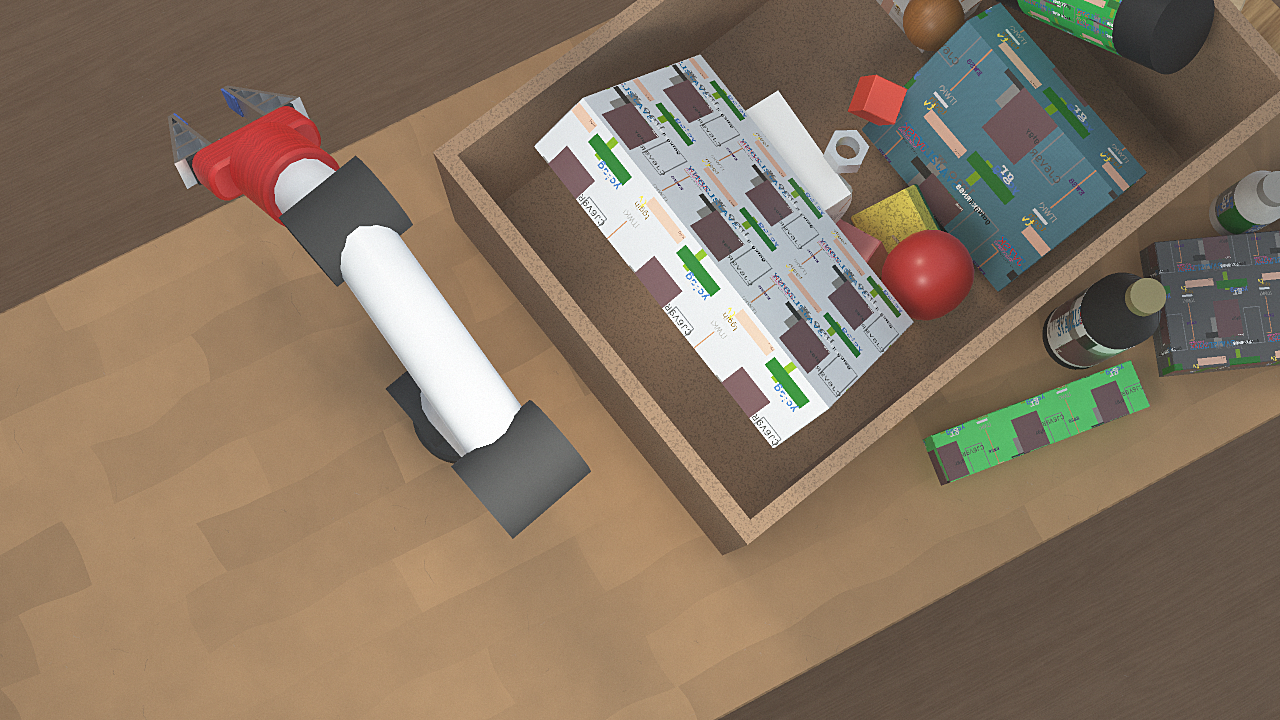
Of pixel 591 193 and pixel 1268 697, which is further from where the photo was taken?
pixel 1268 697

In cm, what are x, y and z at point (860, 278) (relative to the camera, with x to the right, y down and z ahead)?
(18.3, -6.7, 128.6)

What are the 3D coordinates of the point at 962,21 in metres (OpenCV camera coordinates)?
(0.297, -0.312, 1.433)

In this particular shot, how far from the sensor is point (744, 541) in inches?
47.54

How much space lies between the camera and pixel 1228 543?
2.057 m

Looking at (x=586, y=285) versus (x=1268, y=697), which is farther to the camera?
(x=1268, y=697)

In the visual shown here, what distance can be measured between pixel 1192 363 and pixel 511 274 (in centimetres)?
62.9

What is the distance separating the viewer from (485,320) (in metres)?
1.451

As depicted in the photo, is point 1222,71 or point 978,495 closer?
point 1222,71

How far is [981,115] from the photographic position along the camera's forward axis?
1.366 m

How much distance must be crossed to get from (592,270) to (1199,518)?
3.395 ft

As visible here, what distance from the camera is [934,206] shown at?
4.725 ft

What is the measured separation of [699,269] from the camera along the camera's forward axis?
1.143 m

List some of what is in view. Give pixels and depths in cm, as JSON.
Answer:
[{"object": "ball", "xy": [932, 22], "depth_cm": 142.1}, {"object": "box", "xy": [727, 241], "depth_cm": 116.7}]

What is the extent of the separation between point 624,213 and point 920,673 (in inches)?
42.12

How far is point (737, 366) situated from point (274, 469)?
49.6cm

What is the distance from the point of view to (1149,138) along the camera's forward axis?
58.99 inches

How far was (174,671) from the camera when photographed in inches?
54.69
